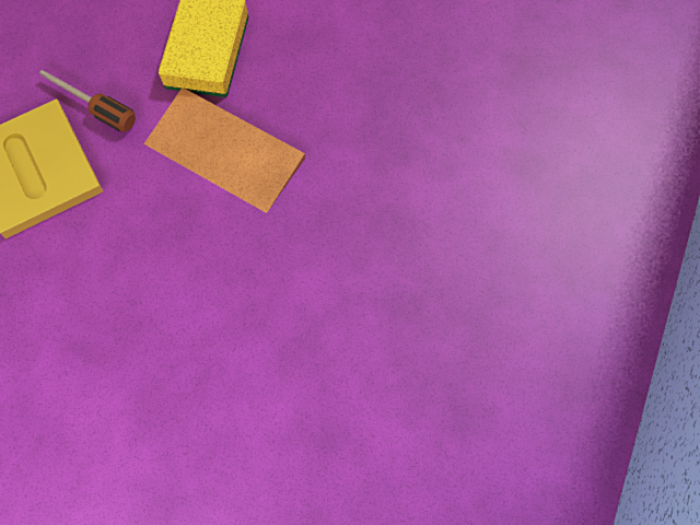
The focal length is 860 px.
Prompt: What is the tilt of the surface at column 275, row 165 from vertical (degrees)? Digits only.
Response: 82

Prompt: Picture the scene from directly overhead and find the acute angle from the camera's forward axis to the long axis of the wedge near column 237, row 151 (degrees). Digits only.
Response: 54

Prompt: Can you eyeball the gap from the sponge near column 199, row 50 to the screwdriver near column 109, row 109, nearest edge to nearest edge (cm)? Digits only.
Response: 4.2

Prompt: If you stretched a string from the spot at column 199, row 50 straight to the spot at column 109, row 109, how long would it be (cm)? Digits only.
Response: 10.6

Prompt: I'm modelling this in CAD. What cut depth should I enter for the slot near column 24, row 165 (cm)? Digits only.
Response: 0.5

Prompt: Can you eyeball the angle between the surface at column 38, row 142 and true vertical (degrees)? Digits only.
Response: 90

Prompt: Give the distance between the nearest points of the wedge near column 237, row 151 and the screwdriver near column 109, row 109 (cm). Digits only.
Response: 1.9

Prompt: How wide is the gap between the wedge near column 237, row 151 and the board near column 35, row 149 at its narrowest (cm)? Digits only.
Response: 5.5

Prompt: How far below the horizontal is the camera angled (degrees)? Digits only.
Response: 68

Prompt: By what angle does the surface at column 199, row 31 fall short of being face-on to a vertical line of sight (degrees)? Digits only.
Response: 0

